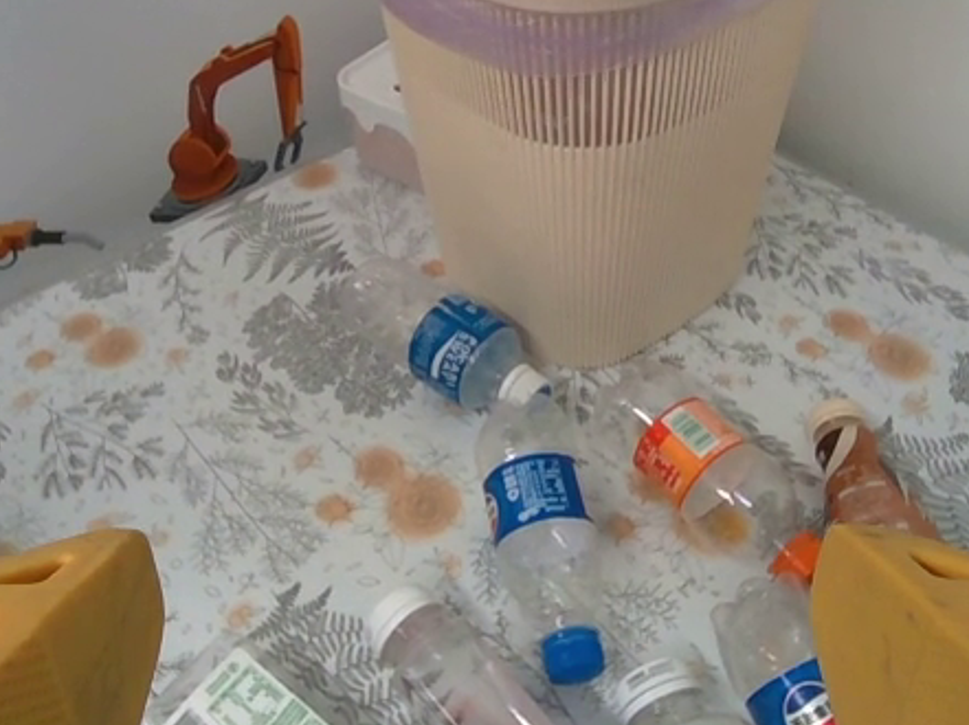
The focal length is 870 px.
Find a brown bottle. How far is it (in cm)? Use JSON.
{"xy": [862, 488], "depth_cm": 46.7}
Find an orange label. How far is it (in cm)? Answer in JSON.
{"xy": [691, 433], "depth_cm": 49.0}
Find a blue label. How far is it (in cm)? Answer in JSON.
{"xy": [530, 488], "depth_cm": 47.4}
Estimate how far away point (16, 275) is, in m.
0.774
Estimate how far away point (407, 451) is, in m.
0.566
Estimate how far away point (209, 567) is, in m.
0.514
